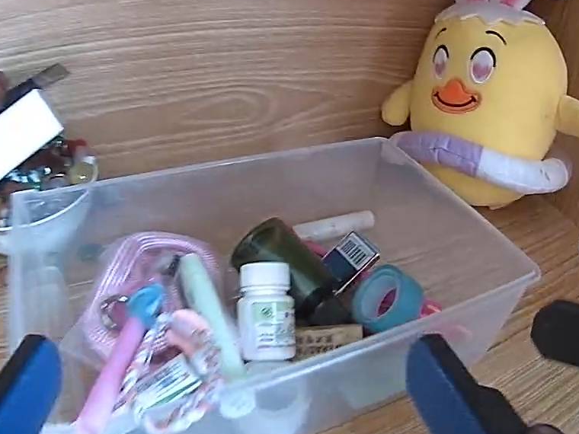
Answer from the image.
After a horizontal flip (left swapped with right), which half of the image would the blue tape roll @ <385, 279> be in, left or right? left
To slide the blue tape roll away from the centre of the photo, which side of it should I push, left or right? left
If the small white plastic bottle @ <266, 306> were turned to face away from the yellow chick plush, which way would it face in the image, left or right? left
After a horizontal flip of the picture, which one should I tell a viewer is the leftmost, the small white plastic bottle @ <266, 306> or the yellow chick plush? the yellow chick plush
